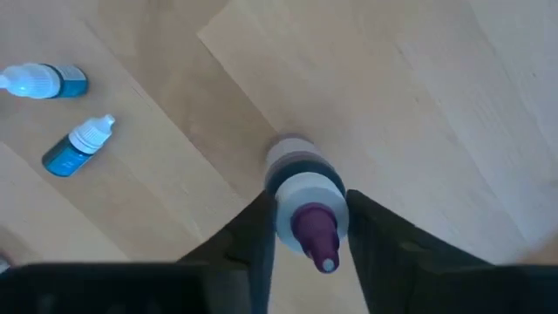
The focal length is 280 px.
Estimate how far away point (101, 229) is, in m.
0.19
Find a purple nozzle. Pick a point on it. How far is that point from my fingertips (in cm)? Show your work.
Where the fingertips would meet: at (306, 205), depth ≈ 10.9 cm
Purple nozzle: at (316, 237), depth ≈ 8.3 cm
Forward = object depth − fingertip depth = 8.3 − 10.9 = -2.6 cm
Right of the fingertips ≈ 0.0 cm
Down from the fingertips ≈ 0.5 cm
Straight-line distance = √(forward² + right² + down²) = √((-2.6)² + 0.0² + 0.5²) = 2.6 cm
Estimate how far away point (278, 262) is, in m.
0.20
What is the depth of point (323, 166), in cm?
11.1
